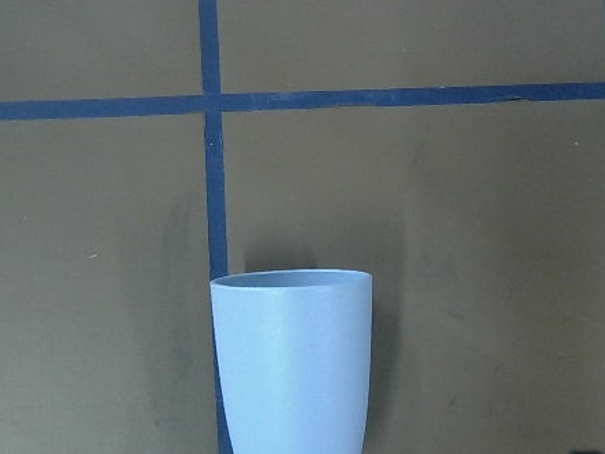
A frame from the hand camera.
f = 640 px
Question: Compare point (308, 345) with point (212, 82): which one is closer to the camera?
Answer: point (308, 345)

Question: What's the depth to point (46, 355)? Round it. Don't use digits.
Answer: thirty-four centimetres

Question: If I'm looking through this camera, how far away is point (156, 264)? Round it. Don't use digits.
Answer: thirty-five centimetres

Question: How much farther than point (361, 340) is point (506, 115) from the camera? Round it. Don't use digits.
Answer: seven centimetres

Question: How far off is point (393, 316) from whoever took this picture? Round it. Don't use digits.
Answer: thirty-five centimetres

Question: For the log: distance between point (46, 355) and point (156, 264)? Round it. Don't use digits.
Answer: seven centimetres

